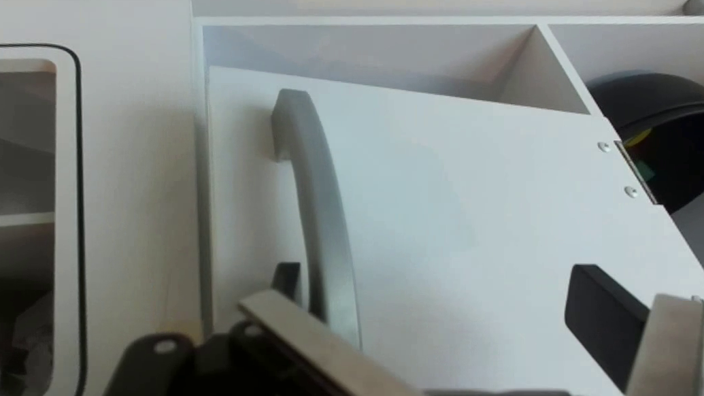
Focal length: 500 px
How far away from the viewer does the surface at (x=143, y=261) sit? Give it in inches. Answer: 8.8 inches.
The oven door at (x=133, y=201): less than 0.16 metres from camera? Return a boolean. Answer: False
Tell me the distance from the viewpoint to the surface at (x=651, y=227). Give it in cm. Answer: 26.3 centimetres.
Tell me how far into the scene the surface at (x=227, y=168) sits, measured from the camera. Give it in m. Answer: 0.217 metres.
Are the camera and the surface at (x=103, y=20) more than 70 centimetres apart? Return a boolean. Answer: False
